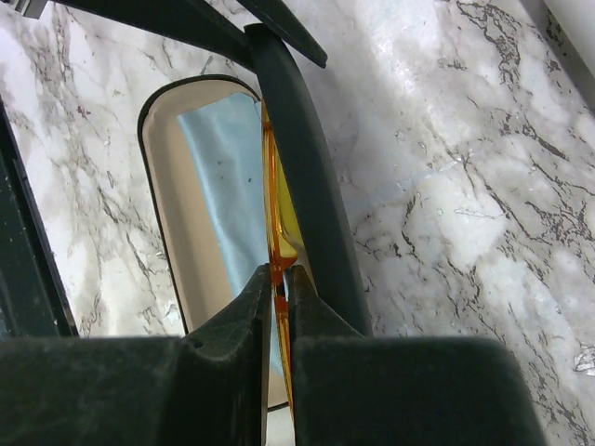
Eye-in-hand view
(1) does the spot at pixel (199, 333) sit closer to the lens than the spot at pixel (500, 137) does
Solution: yes
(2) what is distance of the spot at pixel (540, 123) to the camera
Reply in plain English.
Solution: The camera sees the spot at pixel (540, 123) at a depth of 145mm.
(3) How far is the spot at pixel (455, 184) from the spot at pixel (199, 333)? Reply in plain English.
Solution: In the real scene, the spot at pixel (455, 184) and the spot at pixel (199, 333) are separated by 126mm, point to point.
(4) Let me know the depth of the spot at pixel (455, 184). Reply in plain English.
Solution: Along the camera's viewing axis, the spot at pixel (455, 184) is 159mm out.
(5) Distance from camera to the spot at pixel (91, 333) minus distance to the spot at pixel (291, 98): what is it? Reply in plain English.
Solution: In this image, the spot at pixel (91, 333) is behind the spot at pixel (291, 98) by roughly 139mm.
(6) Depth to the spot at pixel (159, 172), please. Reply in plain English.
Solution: The range from the camera to the spot at pixel (159, 172) is 177mm.
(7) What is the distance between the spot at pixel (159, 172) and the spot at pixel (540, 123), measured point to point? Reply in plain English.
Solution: A string stretched from the spot at pixel (159, 172) to the spot at pixel (540, 123) would measure 169mm.
